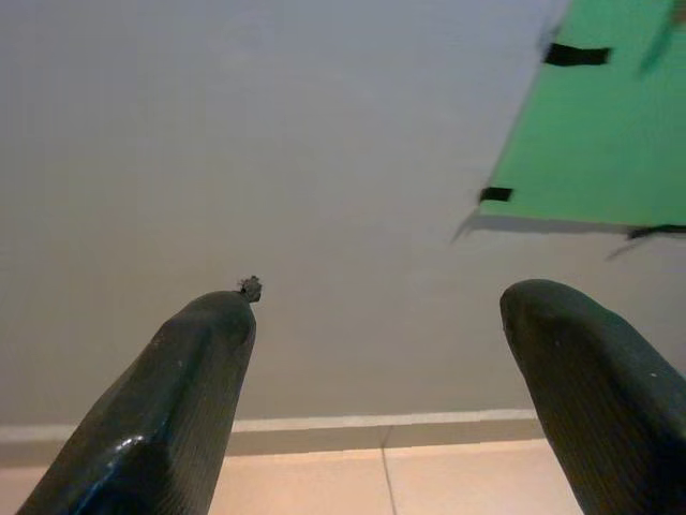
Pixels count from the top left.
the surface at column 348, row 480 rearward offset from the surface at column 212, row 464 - 73.6 cm
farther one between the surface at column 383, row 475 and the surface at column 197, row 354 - the surface at column 383, row 475
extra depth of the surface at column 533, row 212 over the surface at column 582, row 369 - 43.6 cm
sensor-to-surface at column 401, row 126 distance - 41.8 cm
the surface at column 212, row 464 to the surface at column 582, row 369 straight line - 6.3 cm
